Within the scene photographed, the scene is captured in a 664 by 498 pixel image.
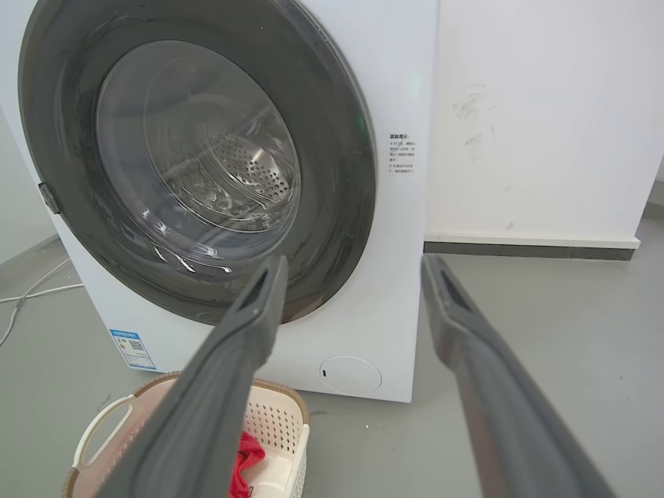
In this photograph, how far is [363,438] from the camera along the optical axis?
63.0 cm

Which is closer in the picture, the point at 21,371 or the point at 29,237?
the point at 21,371

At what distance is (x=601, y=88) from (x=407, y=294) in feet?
2.646

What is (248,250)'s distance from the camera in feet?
1.835

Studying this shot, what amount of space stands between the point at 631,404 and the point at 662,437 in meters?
0.070

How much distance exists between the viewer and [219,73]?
16.56 inches

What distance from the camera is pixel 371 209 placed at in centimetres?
39.4

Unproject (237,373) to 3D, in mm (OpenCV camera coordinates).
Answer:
(-21, 28, 77)

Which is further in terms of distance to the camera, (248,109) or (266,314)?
(248,109)

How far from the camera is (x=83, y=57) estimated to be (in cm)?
41.2

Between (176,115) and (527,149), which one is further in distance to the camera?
(527,149)

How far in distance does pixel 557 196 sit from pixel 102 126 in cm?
110.3

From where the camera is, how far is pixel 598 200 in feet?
3.133

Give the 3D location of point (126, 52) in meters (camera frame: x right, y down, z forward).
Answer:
(-0.247, -0.237, 0.409)

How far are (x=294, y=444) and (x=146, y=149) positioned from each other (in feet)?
1.758

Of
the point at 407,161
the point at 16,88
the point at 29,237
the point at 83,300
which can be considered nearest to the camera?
the point at 407,161

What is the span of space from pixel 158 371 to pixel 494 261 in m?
0.984

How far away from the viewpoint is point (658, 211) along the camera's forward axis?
1232 mm

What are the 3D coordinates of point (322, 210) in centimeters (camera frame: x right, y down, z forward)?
(-1.2, -4.8, 42.5)

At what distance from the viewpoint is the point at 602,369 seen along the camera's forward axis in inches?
27.63

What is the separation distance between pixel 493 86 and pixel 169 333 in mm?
961

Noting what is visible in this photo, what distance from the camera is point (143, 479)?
0.056 m

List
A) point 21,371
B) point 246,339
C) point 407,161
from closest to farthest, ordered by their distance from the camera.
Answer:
point 246,339 < point 407,161 < point 21,371
